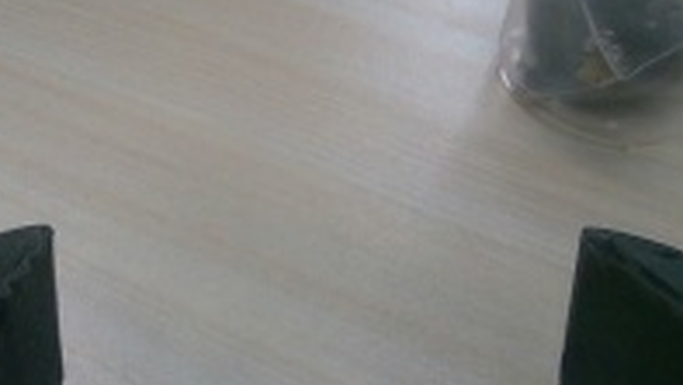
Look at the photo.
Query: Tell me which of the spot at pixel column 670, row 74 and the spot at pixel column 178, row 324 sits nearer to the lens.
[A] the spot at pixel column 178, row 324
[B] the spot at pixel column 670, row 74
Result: [A] the spot at pixel column 178, row 324
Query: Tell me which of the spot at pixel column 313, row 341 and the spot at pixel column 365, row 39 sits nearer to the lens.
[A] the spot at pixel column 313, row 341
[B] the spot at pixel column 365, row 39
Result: [A] the spot at pixel column 313, row 341
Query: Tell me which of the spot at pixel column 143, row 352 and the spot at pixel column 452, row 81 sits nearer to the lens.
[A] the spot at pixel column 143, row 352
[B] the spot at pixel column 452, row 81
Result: [A] the spot at pixel column 143, row 352
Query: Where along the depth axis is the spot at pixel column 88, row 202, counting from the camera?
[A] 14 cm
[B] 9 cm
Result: [A] 14 cm
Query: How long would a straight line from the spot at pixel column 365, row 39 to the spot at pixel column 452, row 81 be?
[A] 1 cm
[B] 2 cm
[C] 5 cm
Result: [B] 2 cm
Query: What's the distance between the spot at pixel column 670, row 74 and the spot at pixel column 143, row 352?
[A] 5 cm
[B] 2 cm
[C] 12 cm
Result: [C] 12 cm
